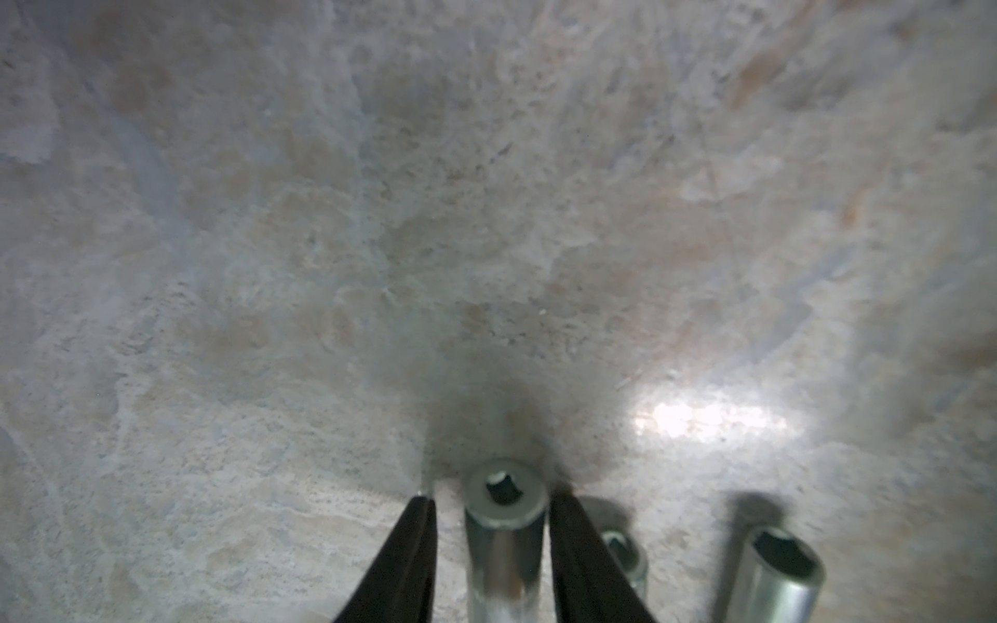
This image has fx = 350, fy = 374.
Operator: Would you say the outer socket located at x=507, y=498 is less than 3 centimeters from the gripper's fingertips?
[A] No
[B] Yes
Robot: B
